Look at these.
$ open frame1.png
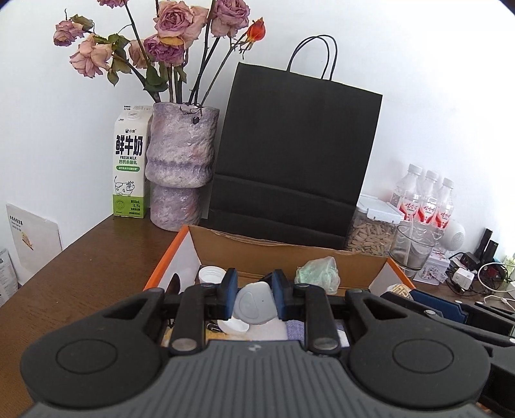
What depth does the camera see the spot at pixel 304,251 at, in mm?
346
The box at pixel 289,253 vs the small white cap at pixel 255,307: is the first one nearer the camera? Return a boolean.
false
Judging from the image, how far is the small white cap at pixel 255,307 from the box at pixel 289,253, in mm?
226
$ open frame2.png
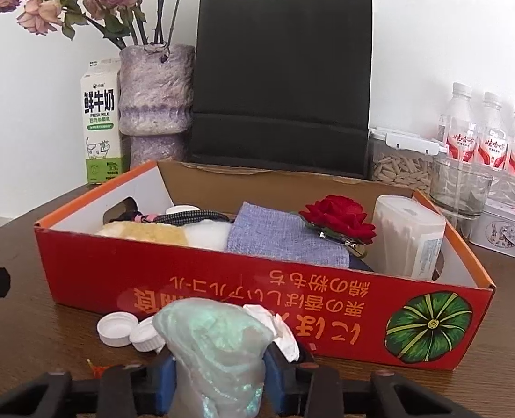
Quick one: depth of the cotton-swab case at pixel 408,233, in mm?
251
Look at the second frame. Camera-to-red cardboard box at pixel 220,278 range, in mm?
206
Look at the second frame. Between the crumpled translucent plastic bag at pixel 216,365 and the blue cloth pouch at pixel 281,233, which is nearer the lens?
crumpled translucent plastic bag
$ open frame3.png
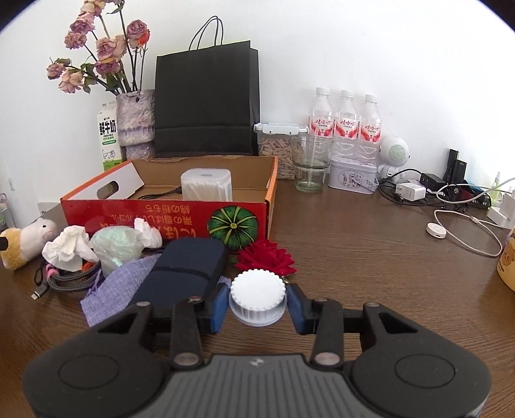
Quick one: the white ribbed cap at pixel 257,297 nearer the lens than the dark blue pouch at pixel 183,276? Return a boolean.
true
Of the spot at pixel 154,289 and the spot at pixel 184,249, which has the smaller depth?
spot at pixel 154,289
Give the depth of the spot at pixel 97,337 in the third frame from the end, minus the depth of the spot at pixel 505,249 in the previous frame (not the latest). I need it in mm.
-363
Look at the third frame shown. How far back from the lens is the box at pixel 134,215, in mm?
276
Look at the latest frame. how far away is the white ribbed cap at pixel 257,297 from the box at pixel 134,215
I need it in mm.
225
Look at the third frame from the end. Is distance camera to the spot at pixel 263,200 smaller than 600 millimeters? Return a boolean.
true
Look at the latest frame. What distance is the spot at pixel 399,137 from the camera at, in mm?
500
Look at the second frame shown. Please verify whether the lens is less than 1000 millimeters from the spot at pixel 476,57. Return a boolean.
true
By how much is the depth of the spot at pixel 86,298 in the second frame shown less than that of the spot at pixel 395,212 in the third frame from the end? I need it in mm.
187
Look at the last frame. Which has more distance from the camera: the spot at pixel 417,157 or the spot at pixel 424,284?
spot at pixel 417,157
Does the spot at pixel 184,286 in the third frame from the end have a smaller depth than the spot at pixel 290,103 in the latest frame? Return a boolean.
true
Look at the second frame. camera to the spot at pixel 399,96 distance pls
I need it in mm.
528
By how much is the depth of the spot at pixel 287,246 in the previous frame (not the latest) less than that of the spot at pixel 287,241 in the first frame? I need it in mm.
165
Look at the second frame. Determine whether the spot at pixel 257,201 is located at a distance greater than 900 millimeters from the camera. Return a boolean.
false
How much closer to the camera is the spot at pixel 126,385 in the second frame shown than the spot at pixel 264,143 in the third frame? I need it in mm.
437
